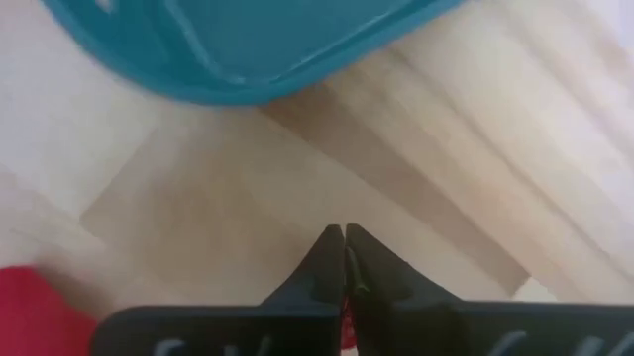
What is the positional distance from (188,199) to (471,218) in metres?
0.110

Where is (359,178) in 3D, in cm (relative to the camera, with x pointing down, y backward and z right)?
(-0.1, -12.3, 1.7)

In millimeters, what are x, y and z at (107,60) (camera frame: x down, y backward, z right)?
(-39, -105, -68)

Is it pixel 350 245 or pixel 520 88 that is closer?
pixel 350 245

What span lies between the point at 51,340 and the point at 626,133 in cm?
23.2

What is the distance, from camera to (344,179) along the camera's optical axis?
122 mm

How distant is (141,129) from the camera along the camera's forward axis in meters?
0.112

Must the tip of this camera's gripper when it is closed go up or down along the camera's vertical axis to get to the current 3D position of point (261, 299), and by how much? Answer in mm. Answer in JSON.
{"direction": "down", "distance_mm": 27}

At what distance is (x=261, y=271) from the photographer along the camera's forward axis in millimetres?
121

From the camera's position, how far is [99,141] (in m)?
0.110

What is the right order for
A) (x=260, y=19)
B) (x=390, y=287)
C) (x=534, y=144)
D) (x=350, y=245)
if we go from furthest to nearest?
(x=534, y=144)
(x=260, y=19)
(x=350, y=245)
(x=390, y=287)

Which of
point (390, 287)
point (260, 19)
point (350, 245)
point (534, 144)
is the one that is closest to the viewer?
point (390, 287)

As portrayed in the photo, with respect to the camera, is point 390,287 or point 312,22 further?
point 312,22

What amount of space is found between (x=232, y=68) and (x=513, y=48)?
0.359ft

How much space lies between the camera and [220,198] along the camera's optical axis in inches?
4.61

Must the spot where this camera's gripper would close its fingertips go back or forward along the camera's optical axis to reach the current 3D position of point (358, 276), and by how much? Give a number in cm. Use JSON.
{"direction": "back", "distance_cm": 2.9}

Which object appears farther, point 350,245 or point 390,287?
point 350,245

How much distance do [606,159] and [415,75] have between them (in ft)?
0.305

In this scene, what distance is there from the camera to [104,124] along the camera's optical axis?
0.361ft

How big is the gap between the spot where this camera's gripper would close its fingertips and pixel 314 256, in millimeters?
32

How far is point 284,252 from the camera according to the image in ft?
0.400

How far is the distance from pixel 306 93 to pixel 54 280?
4.39 inches

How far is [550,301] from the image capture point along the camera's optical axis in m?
0.138

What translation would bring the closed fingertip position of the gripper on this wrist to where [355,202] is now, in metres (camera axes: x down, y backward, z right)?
(-0.010, -0.014, 0.005)

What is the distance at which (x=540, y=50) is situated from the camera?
0.128 meters

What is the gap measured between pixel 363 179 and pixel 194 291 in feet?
0.248

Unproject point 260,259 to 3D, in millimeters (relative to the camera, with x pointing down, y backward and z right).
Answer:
(30, -121, -20)
